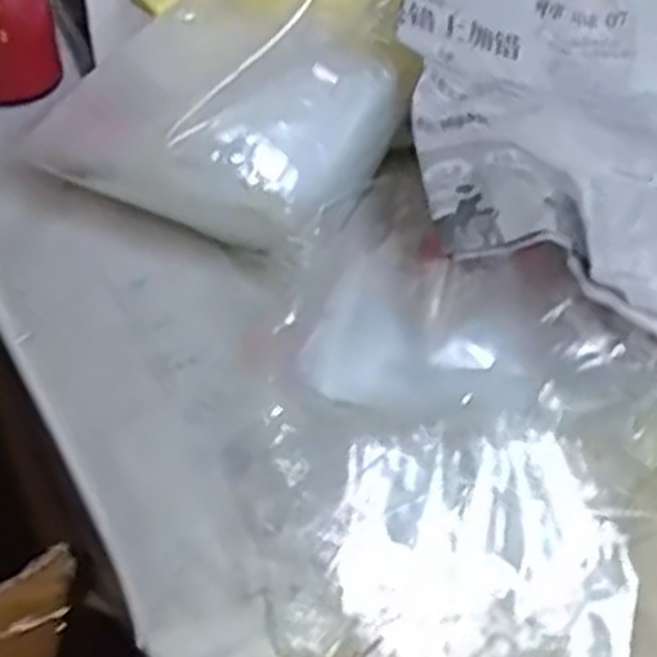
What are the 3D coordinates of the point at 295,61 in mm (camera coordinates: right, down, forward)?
(-19, -152, 557)

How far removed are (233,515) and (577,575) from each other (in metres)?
0.155

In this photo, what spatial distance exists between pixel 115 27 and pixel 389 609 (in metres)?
0.458

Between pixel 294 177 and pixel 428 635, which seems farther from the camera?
pixel 294 177

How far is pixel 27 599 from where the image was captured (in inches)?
17.82

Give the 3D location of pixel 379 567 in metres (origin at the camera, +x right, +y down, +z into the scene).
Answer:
(0.022, 0.105, 0.427)

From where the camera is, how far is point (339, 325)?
0.494 m

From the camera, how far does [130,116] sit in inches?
22.47

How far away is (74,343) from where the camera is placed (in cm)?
51.2

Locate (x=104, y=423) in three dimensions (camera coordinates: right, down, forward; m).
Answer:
(-0.110, 0.047, 0.481)

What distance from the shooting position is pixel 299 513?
43.7 centimetres

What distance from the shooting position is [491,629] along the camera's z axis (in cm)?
41.2

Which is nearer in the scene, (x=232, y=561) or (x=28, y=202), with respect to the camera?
(x=232, y=561)

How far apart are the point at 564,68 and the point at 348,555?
38.8 cm

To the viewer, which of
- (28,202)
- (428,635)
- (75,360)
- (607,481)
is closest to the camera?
(428,635)

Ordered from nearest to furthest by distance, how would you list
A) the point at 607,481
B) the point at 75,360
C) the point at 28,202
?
1. the point at 607,481
2. the point at 75,360
3. the point at 28,202

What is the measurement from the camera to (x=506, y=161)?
19.84 inches

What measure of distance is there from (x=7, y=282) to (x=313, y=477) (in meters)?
0.217

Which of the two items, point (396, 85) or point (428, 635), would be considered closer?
point (428, 635)

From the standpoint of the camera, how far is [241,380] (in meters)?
0.490

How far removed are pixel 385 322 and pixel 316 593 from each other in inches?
5.87

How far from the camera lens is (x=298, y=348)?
0.483m

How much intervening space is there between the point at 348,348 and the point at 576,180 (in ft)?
0.548
